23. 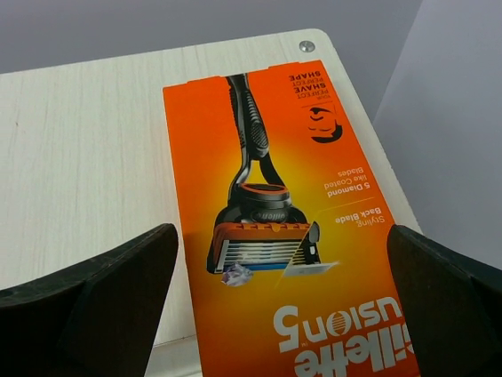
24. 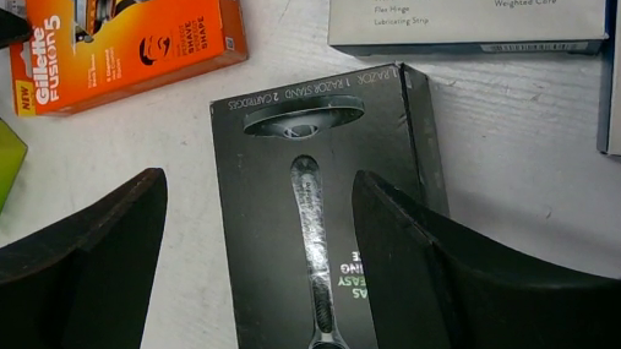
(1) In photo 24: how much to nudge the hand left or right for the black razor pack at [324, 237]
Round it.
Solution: 0.03 meters right.
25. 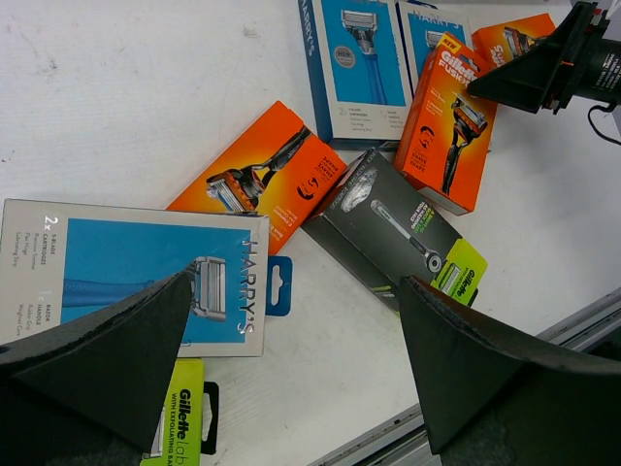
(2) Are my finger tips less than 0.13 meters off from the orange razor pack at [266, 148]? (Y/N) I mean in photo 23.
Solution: Y.
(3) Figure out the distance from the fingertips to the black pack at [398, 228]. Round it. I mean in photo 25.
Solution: About 0.25 meters.
